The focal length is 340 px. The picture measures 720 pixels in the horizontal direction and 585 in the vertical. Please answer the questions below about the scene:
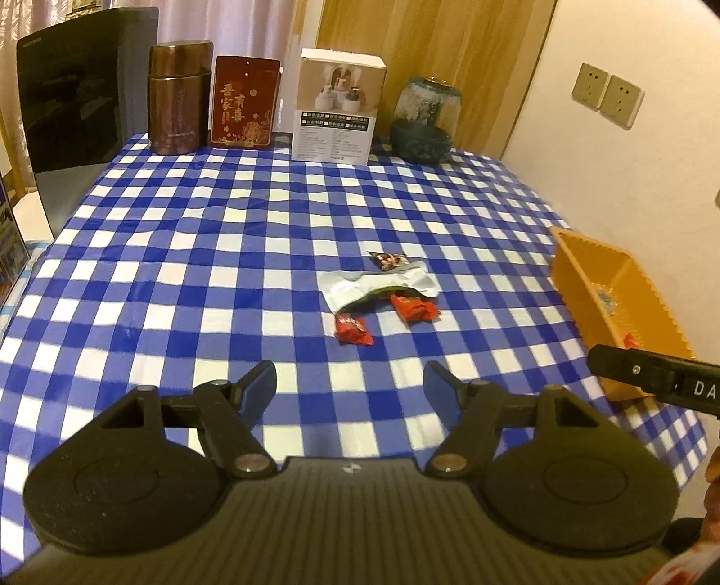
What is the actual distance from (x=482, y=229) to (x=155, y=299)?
45.3cm

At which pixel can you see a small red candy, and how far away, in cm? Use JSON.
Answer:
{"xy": [353, 329], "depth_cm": 29.0}

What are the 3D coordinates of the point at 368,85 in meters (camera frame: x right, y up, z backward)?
(0.028, 0.312, -0.460)

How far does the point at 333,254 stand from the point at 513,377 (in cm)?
23.7

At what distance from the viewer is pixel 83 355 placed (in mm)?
216

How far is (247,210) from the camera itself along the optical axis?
410 millimetres

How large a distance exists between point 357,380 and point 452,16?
0.691m

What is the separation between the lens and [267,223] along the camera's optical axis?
15.74 inches

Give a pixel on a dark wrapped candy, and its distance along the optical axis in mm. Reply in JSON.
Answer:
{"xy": [388, 260], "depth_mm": 363}

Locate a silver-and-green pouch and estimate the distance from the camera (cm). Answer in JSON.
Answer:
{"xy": [378, 285], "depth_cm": 32.2}

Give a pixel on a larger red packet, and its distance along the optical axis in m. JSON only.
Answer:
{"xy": [414, 308], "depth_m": 0.315}

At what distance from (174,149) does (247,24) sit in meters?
0.990

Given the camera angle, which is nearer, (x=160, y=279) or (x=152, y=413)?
(x=152, y=413)

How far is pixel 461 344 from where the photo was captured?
0.316 meters

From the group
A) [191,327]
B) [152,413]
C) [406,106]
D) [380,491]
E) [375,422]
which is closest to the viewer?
[380,491]

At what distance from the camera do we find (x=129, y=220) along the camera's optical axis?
35.0 centimetres

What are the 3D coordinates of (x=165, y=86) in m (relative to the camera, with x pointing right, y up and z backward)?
(-0.294, 0.315, -0.406)

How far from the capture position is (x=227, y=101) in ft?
1.544

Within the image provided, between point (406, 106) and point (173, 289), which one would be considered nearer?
point (173, 289)

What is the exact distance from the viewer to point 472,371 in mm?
293

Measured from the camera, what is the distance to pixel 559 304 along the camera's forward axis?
390 mm
